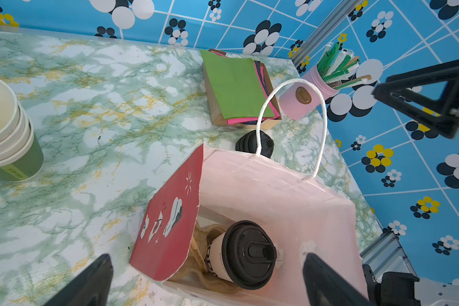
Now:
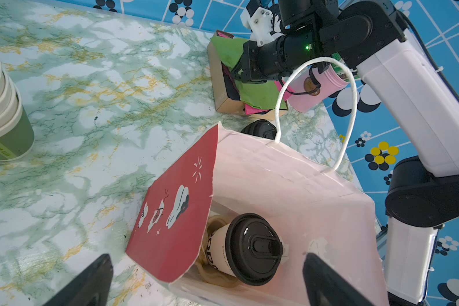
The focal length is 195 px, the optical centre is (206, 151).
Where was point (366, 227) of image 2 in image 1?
[349, 229]
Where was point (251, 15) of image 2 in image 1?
moved
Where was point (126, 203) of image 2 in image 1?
[129, 216]
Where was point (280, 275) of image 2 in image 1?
[275, 278]
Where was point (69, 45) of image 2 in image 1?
[73, 72]
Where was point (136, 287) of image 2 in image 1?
[140, 296]
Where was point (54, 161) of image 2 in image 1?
[61, 180]
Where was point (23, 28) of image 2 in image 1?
[32, 60]
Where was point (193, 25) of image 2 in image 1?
[187, 45]
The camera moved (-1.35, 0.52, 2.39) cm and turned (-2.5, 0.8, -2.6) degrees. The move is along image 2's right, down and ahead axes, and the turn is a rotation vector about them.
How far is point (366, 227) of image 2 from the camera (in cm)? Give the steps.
Same point in image 1: (349, 229)
Lens distortion: small, but non-square pixels can throw off triangulation
Depth by eye ≈ 21.1 cm
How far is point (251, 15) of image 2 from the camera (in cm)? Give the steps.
Same point in image 1: it moved, so can't triangulate
Depth by eye ≈ 37.7 cm
